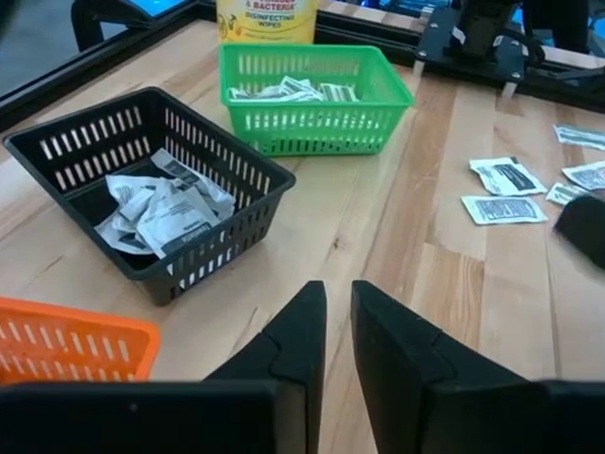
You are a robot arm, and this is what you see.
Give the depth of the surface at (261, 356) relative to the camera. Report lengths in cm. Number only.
6.5
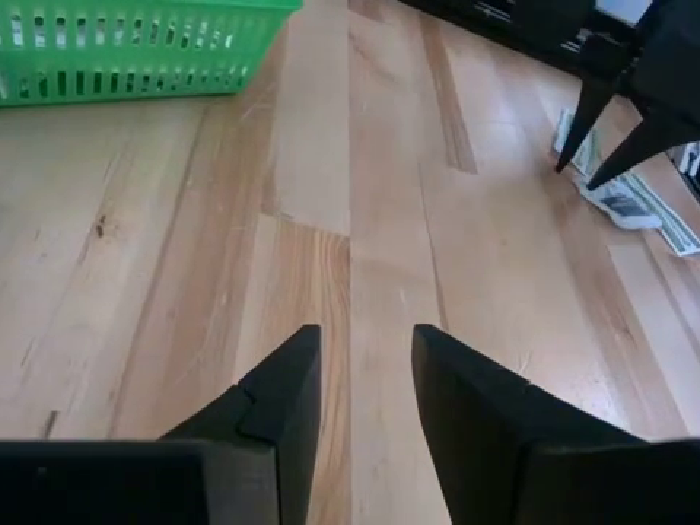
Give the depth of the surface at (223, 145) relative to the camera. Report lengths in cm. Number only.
23.0
